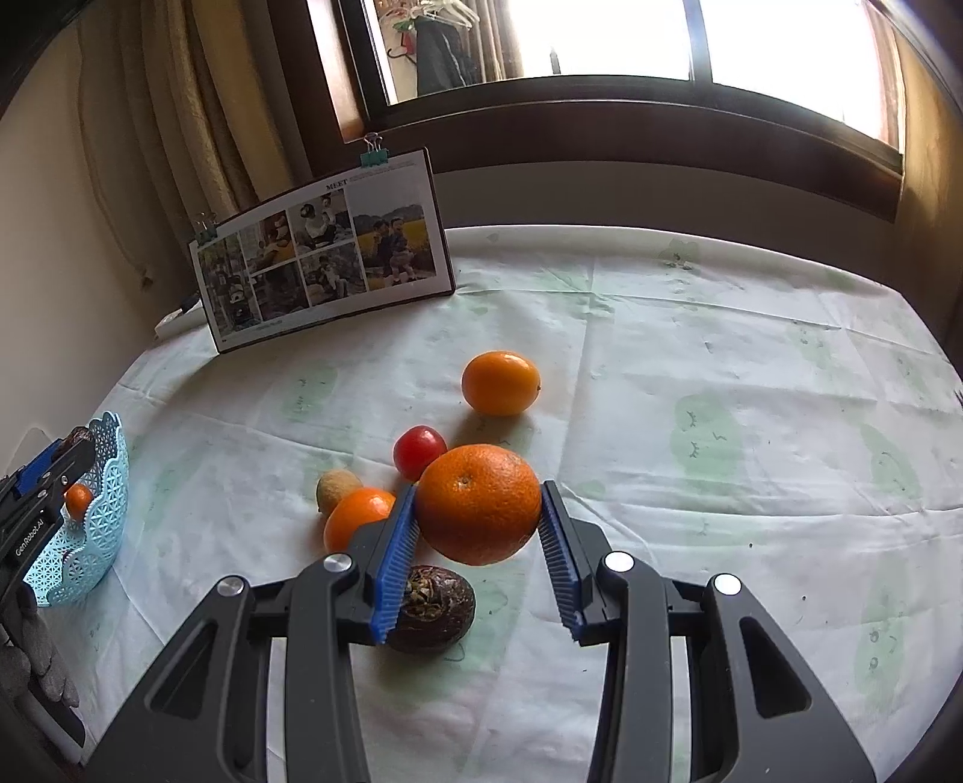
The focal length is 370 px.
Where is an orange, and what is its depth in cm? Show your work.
Location: (479, 503)
Edges: (414, 505), (540, 505)
Size in the image = 540 - 414 = 126 px
Physical size ~ 3.7 cm
Distance from the camera = focal length * physical size / size in the image = 370 * 3.7 / 126 = 10.9 cm
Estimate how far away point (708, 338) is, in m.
0.231
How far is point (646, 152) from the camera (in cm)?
47.9
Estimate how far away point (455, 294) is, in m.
0.336
